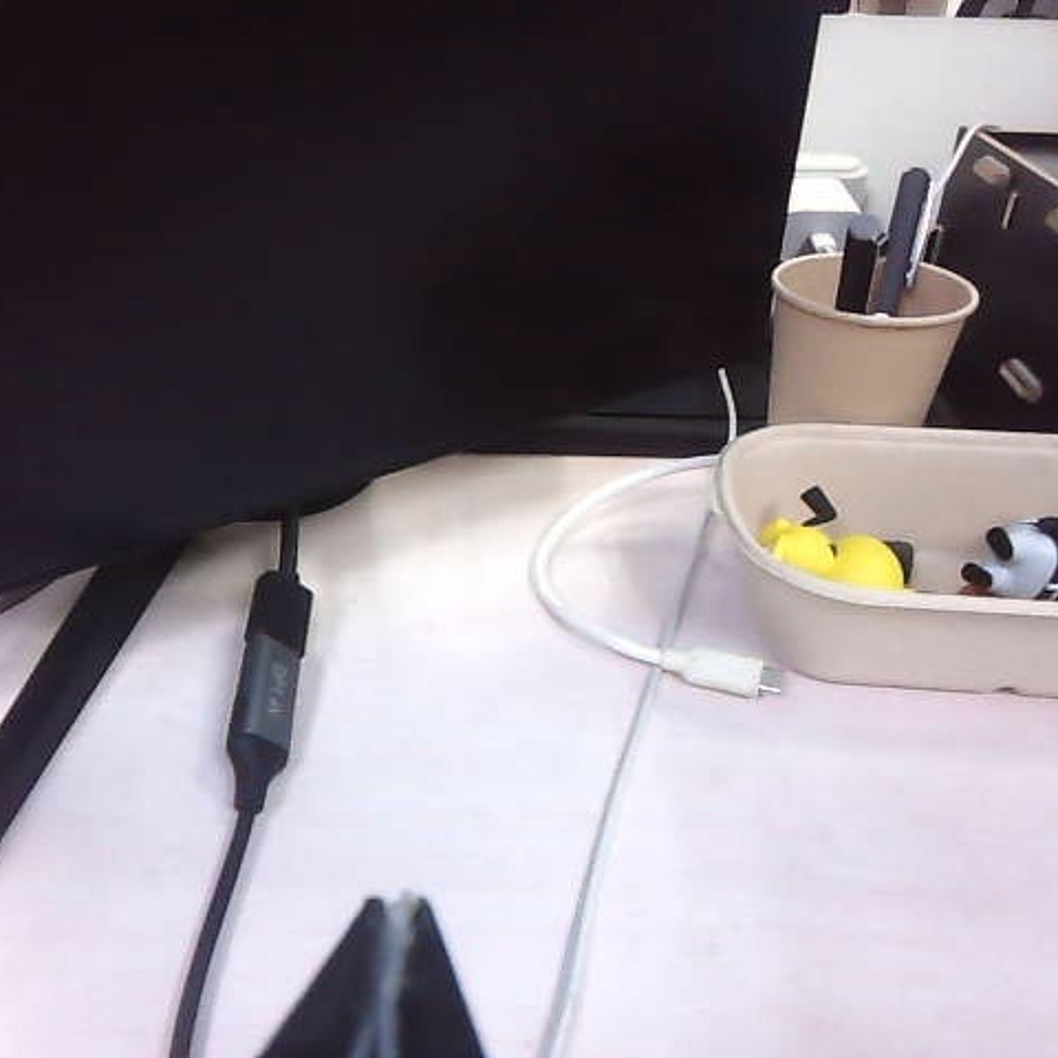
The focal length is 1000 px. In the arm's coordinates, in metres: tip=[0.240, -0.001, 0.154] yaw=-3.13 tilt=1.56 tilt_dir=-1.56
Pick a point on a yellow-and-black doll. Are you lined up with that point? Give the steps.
Yellow-and-black doll: at (829, 554)
Spot straight below the gripper: below the picture
Gap right in the picture ≈ 0.124 m
Gap up in the picture ≈ 0.233 m
Picture right, in the arm's axes = (cos(yaw), sin(yaw)) = (cos(-3.13), sin(-3.13)) = (-1.000, -0.012)
Picture up, in the arm's axes = (-sin(yaw), cos(yaw)) = (0.012, -1.000)
Move = gap right × picture right + gap up × picture up = 0.124 × (-1.000, -0.012) + 0.233 × (0.012, -1.000) = (-0.121, -0.234) m
Goal = tip + move = (0.240, -0.001) + (-0.121, -0.234) = (0.119, -0.235) m
Distance to move = √((-0.121)² + (-0.234)²) = 0.263 m
Lined up (within 0.02 m)? 0.263 ≥ 0.02, so no
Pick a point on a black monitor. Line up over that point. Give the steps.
Black monitor: at (283, 241)
Spot straight below the gripper: below the picture
Gap right in the picture ≈ -0.054 m
Gap up in the picture ≈ 0.229 m
Picture right, in the arm's axes = (cos(yaw), sin(yaw)) = (cos(-3.13), sin(-3.13)) = (-1.000, -0.012)
Picture up, in the arm's axes = (-sin(yaw), cos(yaw)) = (0.012, -1.000)
Move = gap right × picture right + gap up × picture up = -0.054 × (-1.000, -0.012) + 0.229 × (0.012, -1.000) = (0.057, -0.228) m
Goal = tip + move = (0.240, -0.001) + (0.057, -0.228) = (0.297, -0.229) m
Distance to move = √(0.057² + (-0.228)²) = 0.235 m
Lined up already (within 0.02 m)? 0.235 ≥ 0.02, so no
